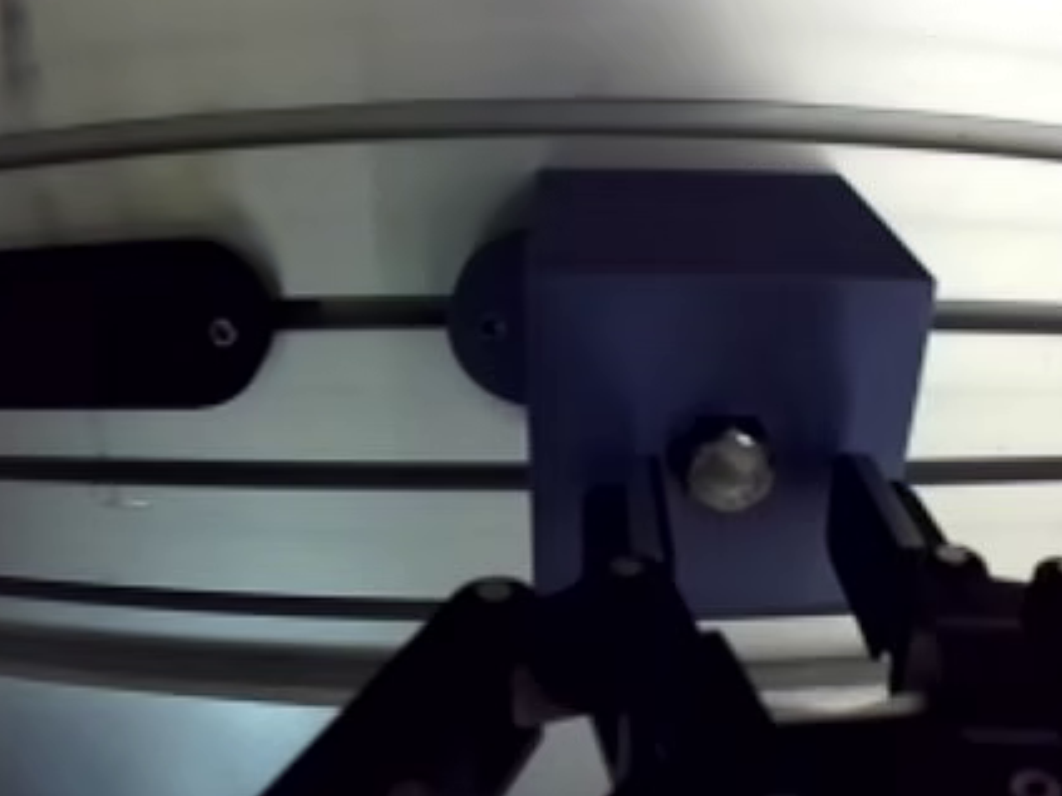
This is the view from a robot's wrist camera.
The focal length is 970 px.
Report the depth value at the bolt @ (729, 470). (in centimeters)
17.7 cm.
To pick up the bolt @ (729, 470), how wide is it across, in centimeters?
1.6 cm.
